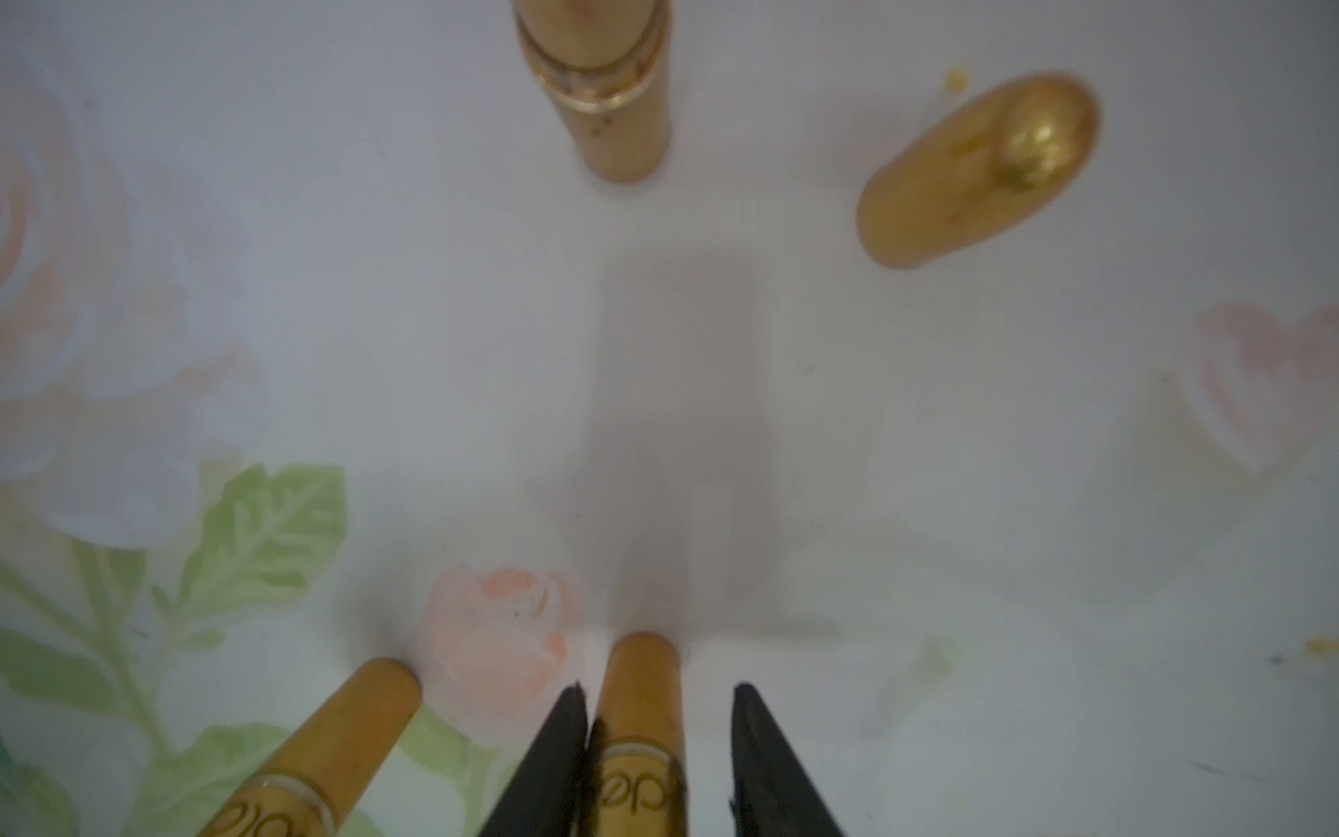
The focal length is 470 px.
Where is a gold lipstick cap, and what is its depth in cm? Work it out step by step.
Position in the image: (992, 164)
Edge pixels: (946, 117), (1012, 225)
Size in pixels = √((1012 - 946)² + (225 - 117)²) = 127 px
Actual size ≈ 1.7 cm
Distance from the camera = focal length × actual size / size in pixels = 470 × 1.7 / 127 = 6.3 cm
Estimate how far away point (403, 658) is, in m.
0.118
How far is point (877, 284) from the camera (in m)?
0.095
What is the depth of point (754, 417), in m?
0.101
